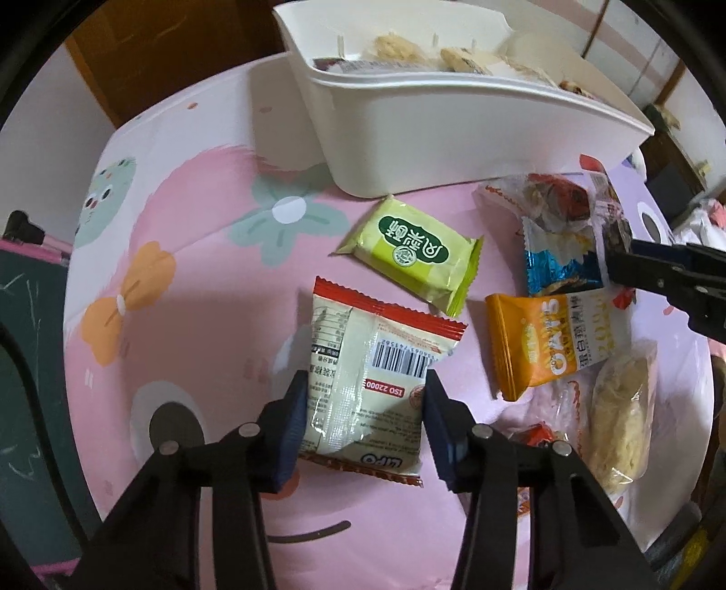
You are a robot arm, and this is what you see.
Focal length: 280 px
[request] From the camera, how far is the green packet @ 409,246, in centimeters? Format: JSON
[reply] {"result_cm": 13.4}
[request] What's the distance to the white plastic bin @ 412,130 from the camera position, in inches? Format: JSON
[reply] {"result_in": 4.2}
